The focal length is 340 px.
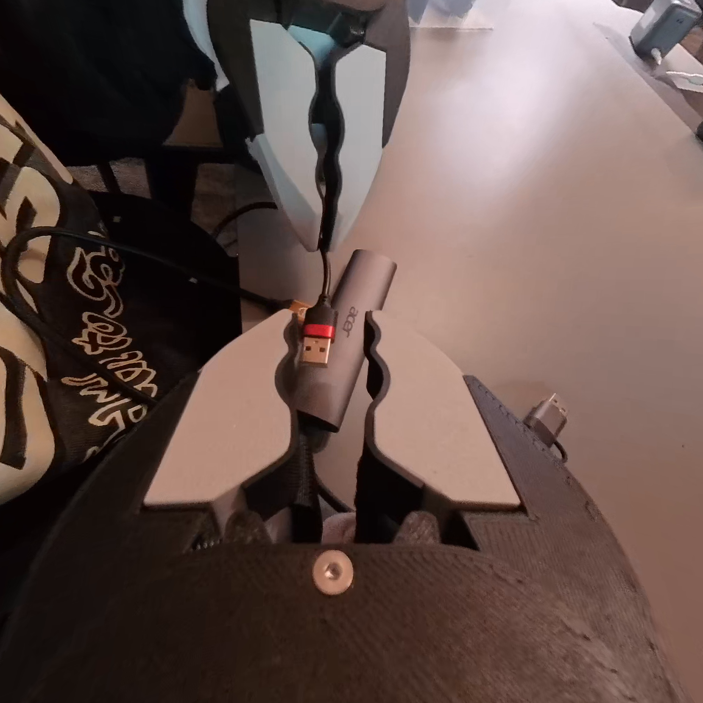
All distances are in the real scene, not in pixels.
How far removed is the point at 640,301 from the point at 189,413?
0.328m

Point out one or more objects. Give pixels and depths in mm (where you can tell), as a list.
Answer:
- grey hub (359, 326)
- thin black cable (326, 278)
- desk (542, 238): 278 mm

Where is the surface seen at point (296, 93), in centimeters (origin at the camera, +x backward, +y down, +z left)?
(-14.1, -11.1, 2.4)

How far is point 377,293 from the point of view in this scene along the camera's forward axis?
0.635 ft

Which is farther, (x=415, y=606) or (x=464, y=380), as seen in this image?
(x=464, y=380)

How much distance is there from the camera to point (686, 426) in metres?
0.230

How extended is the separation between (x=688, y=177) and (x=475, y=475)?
0.510m

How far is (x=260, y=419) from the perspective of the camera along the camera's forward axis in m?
0.079

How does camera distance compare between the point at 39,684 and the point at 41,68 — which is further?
the point at 41,68

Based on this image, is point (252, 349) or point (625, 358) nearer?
point (252, 349)

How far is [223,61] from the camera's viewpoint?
0.128m

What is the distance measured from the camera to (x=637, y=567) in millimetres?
181

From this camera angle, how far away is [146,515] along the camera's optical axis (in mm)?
60

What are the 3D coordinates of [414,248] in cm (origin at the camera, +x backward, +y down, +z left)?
(-23.8, -7.2, -4.3)

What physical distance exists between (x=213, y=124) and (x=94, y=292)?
21.6 cm

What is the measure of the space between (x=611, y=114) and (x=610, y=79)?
10.2cm

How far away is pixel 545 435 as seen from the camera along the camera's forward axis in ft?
0.615

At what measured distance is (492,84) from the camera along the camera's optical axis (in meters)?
0.376
